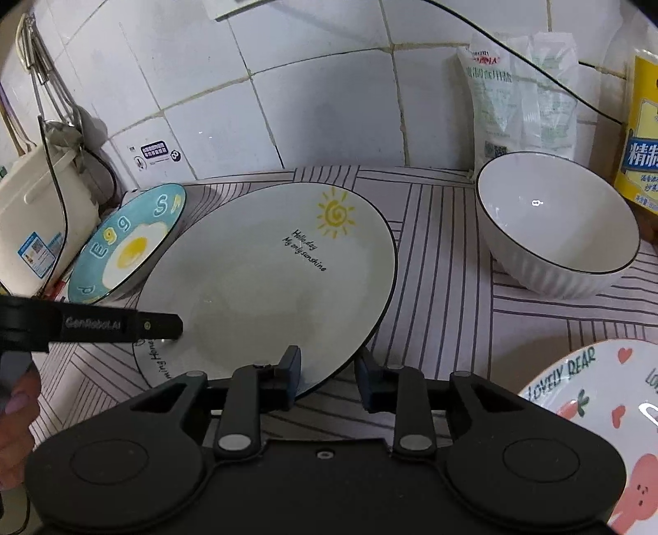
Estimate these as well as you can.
1. The spot at pixel (566,187) is how far from the camera in inches?
6.4 inches.
2. please estimate depth for the spot at pixel (553,380)
Give it in inches.
4.3 inches.
3. Which is nearer to the camera, would you say: the spot at pixel (469,273) or the spot at pixel (176,258)?
The spot at pixel (469,273).
4. dist the spot at pixel (553,380) to the spot at pixel (566,187) in inches?
5.7 inches.
